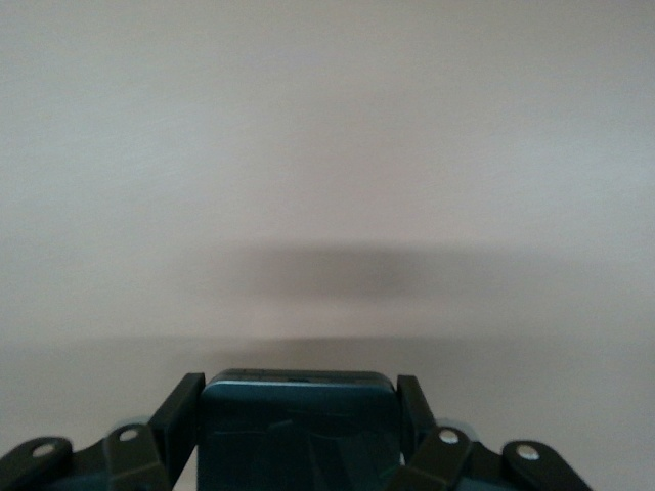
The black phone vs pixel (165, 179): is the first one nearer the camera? Yes
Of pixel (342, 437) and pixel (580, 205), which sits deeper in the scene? Pixel (580, 205)
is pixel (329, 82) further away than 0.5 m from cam No
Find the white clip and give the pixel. Not in view
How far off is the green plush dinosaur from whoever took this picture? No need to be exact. Not in view
